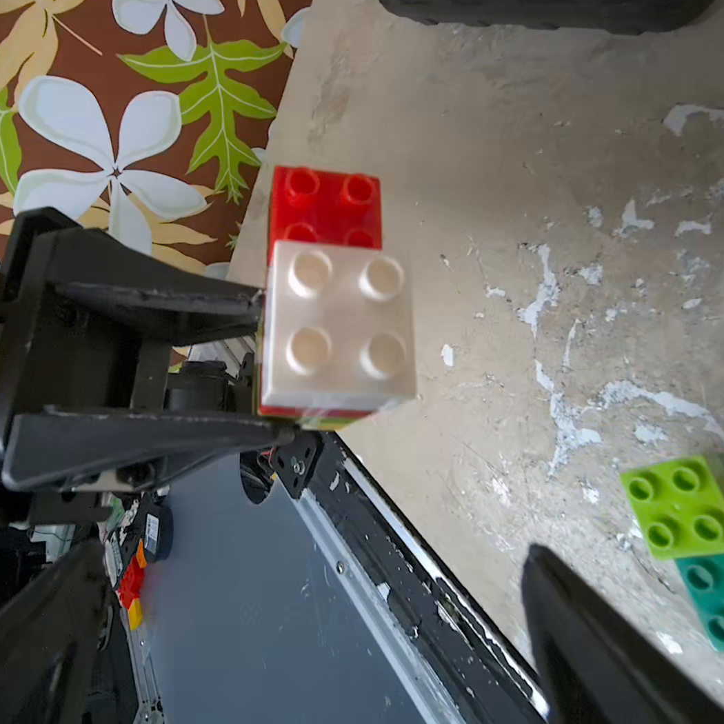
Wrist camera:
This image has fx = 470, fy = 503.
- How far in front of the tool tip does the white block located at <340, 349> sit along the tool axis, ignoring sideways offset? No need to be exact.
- 2 centimetres
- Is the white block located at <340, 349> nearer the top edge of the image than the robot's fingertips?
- Yes
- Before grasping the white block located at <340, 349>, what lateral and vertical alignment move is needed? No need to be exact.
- Right 1 centimetre, up 4 centimetres
